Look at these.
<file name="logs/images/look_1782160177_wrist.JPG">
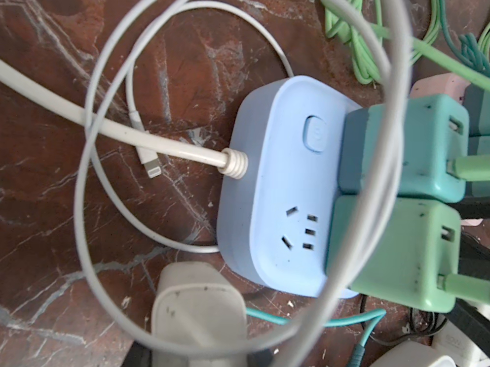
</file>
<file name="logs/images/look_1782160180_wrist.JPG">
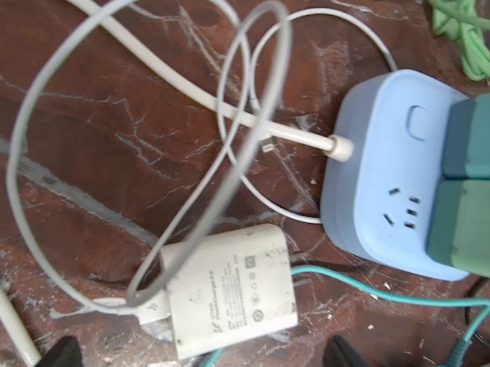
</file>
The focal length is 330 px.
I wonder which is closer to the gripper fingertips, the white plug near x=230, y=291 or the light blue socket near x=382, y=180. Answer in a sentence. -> When the white plug near x=230, y=291 and the light blue socket near x=382, y=180 are compared by distance to the fingertips, the closer is the white plug.
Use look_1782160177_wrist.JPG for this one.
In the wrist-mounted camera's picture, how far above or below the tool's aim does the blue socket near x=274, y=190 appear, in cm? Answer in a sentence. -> On the wrist cam picture, the blue socket near x=274, y=190 is away from where the fingers aim, vertically, by 1.3 cm up.
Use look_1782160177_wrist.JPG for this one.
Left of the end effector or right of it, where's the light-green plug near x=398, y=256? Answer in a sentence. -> For alignment with the light-green plug near x=398, y=256, the direction of travel is right.
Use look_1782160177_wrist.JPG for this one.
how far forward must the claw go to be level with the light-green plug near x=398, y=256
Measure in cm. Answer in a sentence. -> Measured along the approach axis, the fingertips are short of the light-green plug near x=398, y=256 by 4.4 cm.
